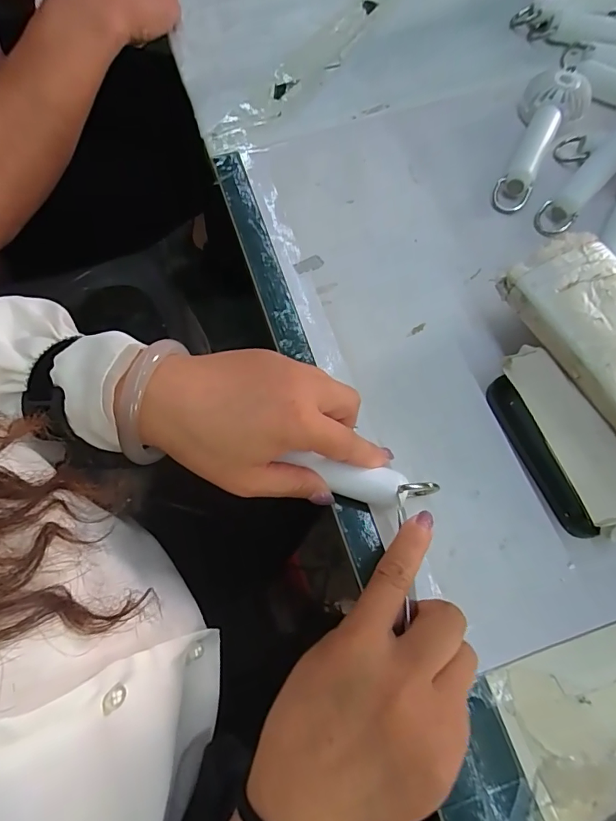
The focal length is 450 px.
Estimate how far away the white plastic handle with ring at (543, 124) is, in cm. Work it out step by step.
Edges: (581, 74), (493, 208)
Physical size ~ 14.2 cm
Apparent size = sqrt((581 - 493)**2 + (208 - 74)**2) = 160 px
Distance = focal length * physical size / apparent size = 450 * 14.2 / 160 = 39.9 cm
